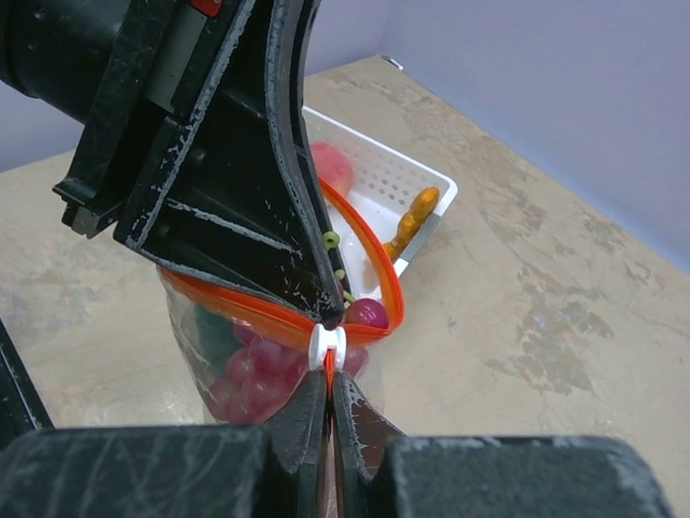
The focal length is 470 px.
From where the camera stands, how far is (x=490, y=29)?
2.373 feet

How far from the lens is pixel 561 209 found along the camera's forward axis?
0.68m

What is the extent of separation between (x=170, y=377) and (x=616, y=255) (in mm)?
576

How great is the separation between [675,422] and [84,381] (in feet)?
1.93

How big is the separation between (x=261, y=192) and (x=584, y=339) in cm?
49.7

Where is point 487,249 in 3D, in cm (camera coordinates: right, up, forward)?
(18.2, 1.2, 60.1)

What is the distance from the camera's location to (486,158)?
0.73 metres

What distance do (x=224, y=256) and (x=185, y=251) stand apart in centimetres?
1.4

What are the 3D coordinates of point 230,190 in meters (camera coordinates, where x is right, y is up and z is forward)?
(-0.039, 0.023, 0.157)

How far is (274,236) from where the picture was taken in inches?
6.54

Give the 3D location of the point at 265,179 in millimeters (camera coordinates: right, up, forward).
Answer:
(-26, 26, 155)

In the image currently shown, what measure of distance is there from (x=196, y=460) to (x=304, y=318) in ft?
0.48

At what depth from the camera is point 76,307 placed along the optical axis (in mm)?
463

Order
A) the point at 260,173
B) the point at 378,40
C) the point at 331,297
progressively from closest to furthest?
the point at 260,173
the point at 331,297
the point at 378,40

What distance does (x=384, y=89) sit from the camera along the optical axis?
31.77 inches

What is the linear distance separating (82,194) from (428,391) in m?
0.40

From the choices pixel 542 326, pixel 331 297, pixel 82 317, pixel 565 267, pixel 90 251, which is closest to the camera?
pixel 331 297

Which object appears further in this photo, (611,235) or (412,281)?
(611,235)

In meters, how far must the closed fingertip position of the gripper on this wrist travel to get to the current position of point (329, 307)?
0.04

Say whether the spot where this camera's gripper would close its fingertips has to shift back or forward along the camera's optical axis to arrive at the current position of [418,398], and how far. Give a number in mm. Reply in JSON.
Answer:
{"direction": "forward", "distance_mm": 313}

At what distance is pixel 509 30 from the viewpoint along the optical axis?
0.70 m

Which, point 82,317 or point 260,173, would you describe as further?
point 82,317

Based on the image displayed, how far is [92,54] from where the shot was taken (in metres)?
0.13

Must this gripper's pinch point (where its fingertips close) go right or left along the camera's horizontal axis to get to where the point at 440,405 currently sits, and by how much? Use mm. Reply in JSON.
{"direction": "right", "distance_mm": 98}

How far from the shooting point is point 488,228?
62.7 cm

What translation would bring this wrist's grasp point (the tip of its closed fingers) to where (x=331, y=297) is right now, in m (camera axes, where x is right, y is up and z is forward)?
(0.000, 0.023, 0.034)

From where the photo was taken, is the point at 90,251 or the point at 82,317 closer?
the point at 82,317
